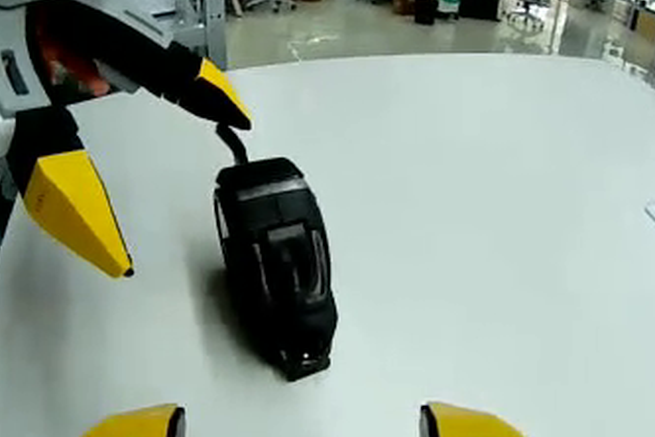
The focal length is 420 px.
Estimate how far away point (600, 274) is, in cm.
25.6
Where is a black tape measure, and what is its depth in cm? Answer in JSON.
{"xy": [270, 223], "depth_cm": 18.2}
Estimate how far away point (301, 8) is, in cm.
435.5
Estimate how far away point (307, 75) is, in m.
0.543
